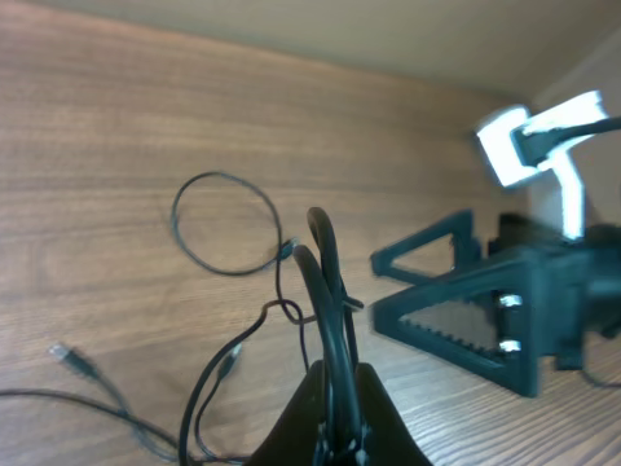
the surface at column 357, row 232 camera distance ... 51.1 cm.
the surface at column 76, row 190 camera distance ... 39.8 cm.
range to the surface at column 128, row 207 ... 41.0 cm.
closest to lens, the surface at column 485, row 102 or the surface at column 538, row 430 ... The surface at column 538, row 430.
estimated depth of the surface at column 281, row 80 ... 57.8 cm.
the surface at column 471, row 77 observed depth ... 76.5 cm.
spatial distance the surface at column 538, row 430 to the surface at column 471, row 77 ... 60.4 cm.
